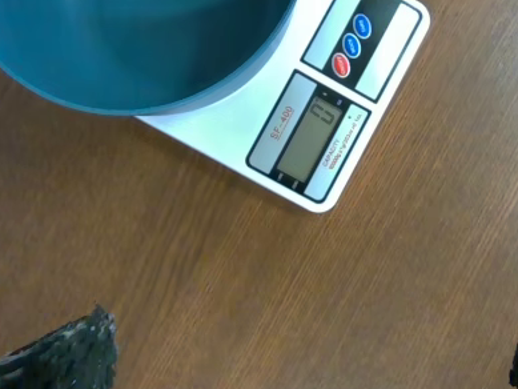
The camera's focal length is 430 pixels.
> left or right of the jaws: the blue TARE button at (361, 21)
right
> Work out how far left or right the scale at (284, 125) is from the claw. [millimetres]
23 mm left
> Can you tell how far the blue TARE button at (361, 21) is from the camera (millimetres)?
277 mm
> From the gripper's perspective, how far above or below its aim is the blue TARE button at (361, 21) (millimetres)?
48 mm up
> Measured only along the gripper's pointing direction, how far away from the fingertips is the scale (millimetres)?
191 mm
